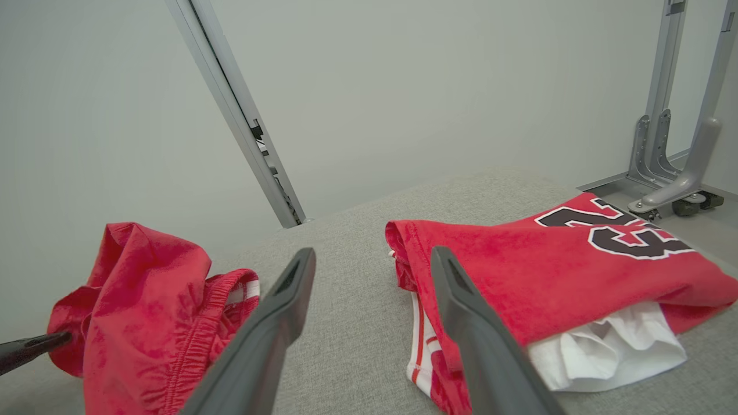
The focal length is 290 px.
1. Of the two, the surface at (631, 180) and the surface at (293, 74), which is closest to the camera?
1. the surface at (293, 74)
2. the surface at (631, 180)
1
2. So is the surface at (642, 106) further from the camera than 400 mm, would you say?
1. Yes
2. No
1
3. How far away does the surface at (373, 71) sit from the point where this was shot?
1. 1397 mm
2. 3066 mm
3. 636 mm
3
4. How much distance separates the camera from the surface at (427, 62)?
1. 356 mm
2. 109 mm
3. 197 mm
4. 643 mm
4
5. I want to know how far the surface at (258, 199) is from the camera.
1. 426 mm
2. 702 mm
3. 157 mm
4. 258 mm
2
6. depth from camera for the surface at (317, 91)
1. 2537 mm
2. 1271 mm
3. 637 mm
3
